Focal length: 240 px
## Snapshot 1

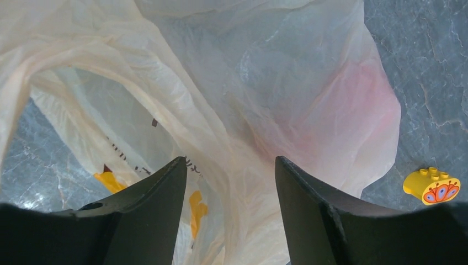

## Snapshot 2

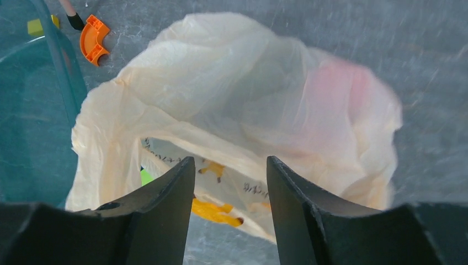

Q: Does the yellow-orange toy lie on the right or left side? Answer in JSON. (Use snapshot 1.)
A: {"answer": "right"}
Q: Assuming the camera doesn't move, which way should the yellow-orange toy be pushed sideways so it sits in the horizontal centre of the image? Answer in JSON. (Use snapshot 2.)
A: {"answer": "right"}
